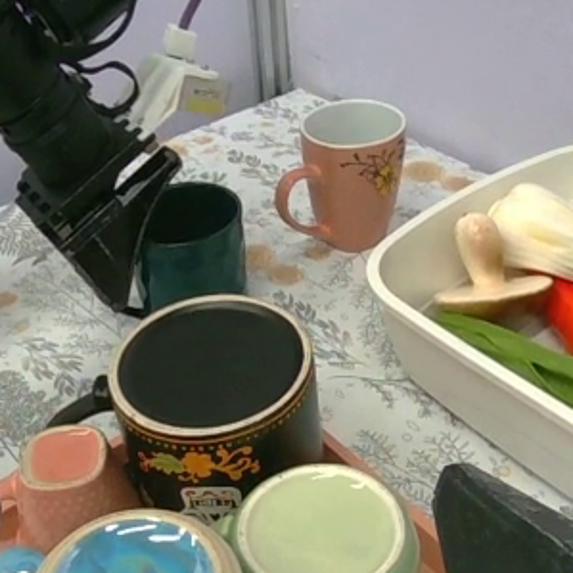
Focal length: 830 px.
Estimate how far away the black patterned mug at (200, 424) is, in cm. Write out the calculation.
Physical span ~ 11.7 cm
Edge pixels: (140, 491), (295, 319)
Span in the image = sqrt((295 - 140)**2 + (491 - 319)**2) = 232 px
Distance = focal length * physical span / span in the image = 830 * 11.7 / 232 = 41.9 cm
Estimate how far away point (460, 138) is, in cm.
77.8
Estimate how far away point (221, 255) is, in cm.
59.5
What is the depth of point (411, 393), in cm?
55.9
